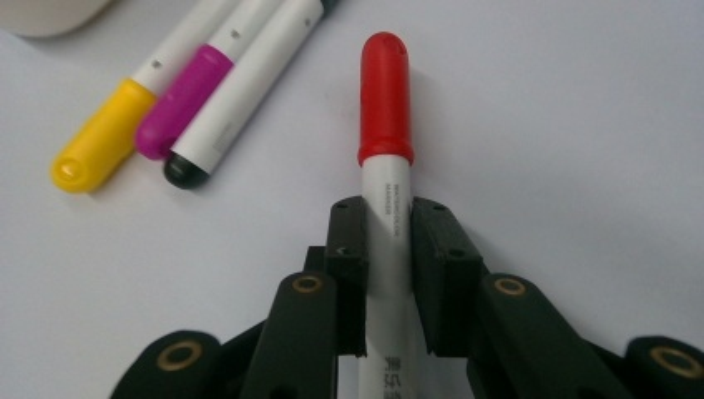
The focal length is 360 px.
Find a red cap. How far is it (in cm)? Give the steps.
Location: (384, 125)
Endpoints: (361, 98), (409, 98)
Size in the image = 409 - 361 = 48 px
Actual size ≈ 1.4 cm
Distance = focal length × actual size / size in the image = 360 × 1.4 / 48 = 10.5 cm
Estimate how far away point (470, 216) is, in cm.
12.1
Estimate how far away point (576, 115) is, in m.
0.127
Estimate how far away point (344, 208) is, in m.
0.092
